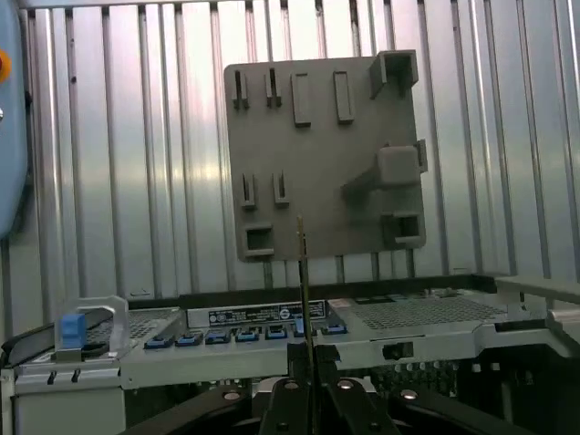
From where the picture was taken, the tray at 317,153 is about 0.394 meters away.
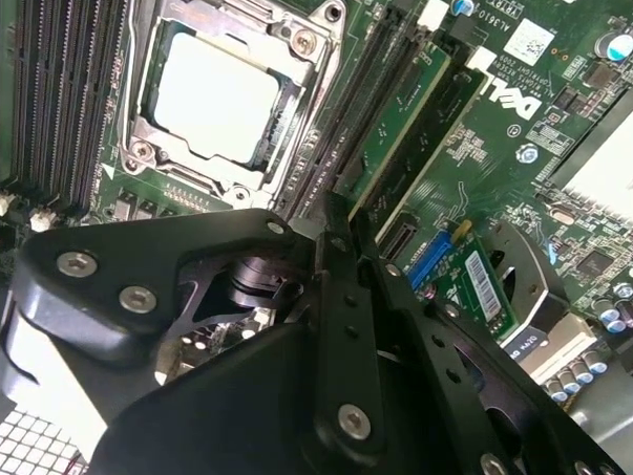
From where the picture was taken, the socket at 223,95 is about 0.160 meters away.
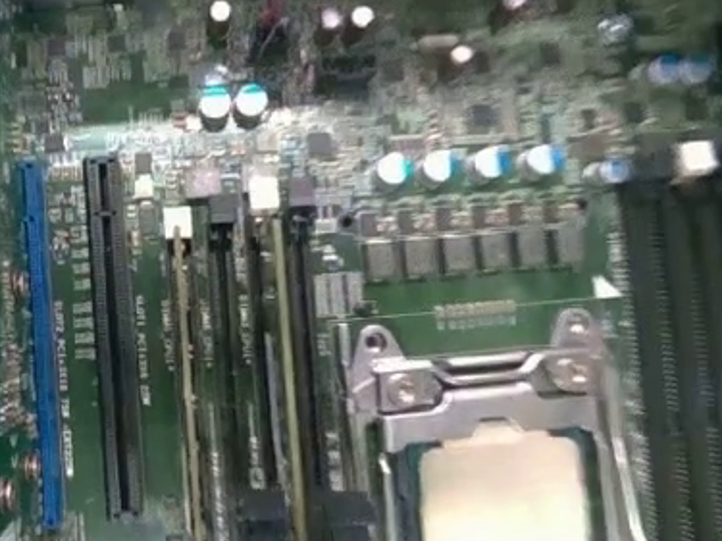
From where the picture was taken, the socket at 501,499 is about 0.204 meters away.
